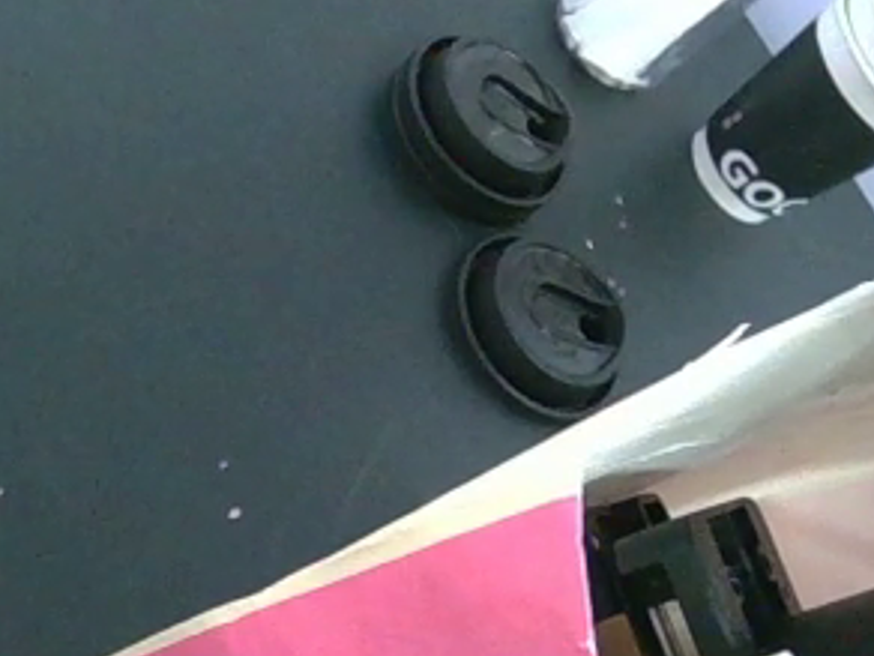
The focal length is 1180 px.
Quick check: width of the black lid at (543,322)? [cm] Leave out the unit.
8.2

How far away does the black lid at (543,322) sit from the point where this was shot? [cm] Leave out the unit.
49.2

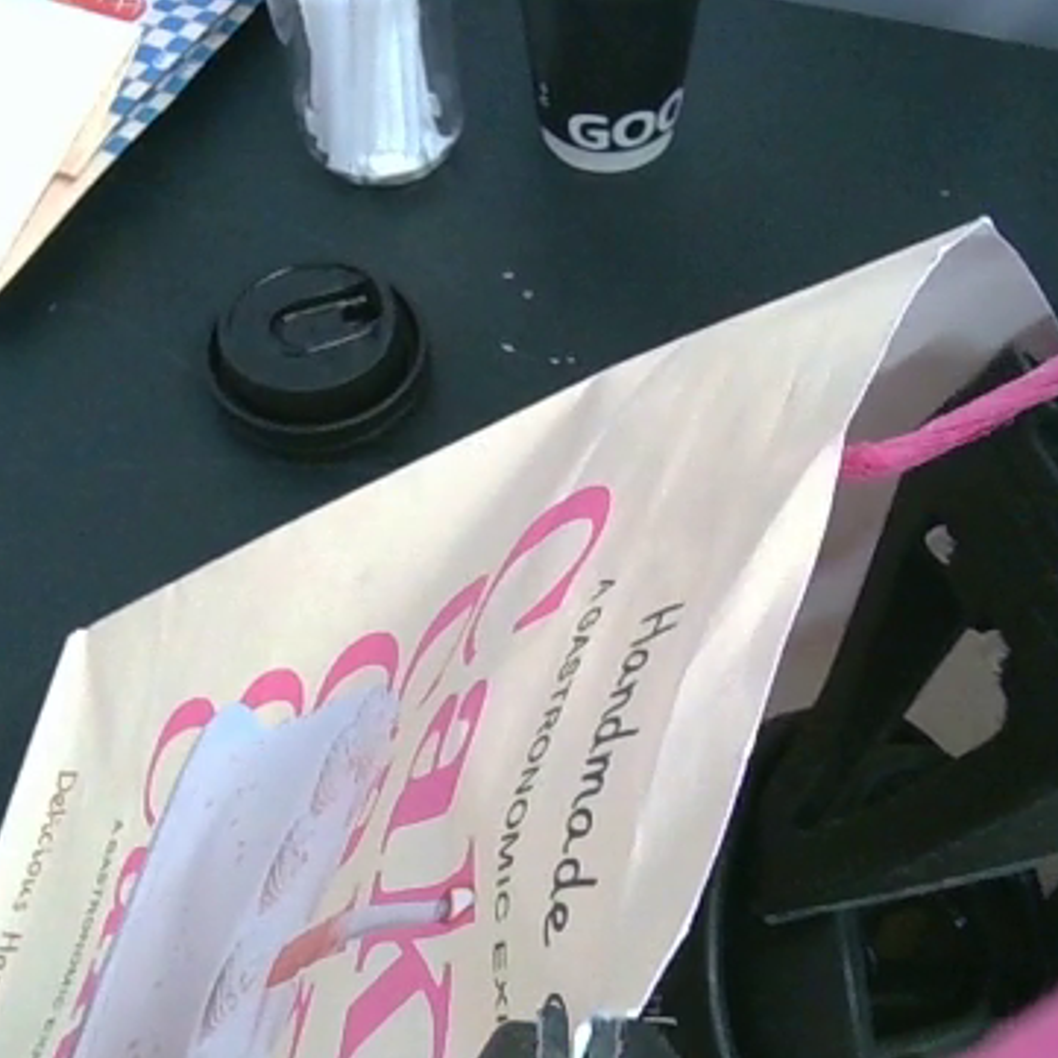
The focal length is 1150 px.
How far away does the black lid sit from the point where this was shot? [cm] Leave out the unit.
43.7

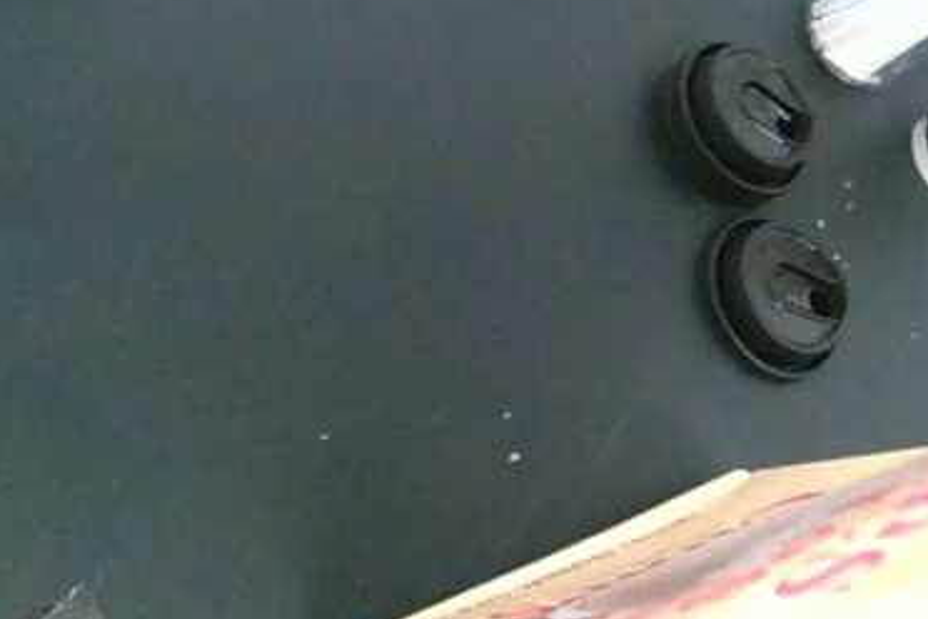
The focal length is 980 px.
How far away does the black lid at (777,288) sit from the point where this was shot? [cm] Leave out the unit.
48.8

